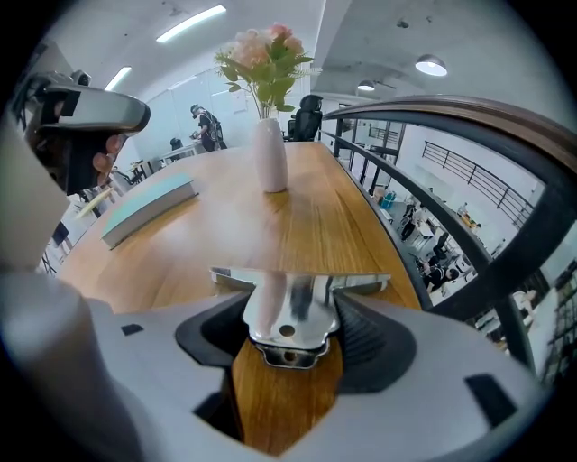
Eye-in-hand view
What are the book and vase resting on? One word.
Table
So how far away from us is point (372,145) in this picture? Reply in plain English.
Point (372,145) has a depth from the camera of 442.0 centimetres.
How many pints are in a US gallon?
Eight pints
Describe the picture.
A gripper reaches over a brown surface holding a vase of pink flowers and a thick book, beside a dark railing that overlooks a lower floor with people and equipment.
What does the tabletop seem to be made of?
Wood, or a wood-look material
